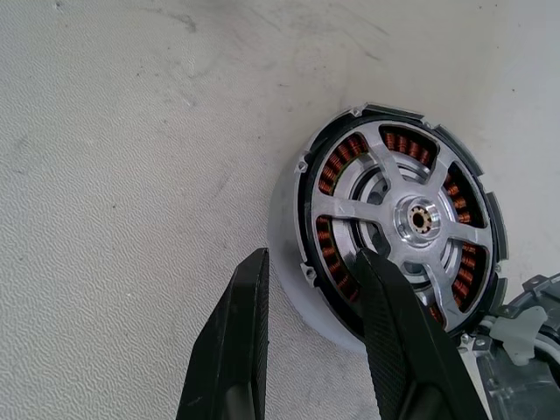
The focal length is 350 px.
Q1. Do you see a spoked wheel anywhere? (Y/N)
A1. Y

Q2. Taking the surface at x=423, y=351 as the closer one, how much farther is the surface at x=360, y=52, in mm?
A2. about 114 mm

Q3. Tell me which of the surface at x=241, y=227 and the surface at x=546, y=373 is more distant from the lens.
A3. the surface at x=241, y=227

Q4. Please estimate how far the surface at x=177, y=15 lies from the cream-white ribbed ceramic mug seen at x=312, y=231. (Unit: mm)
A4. not in frame

